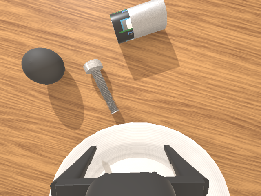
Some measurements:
Determine whether the battery is within 30 centimeters of the end-effector fingertips. True or false?
=> true
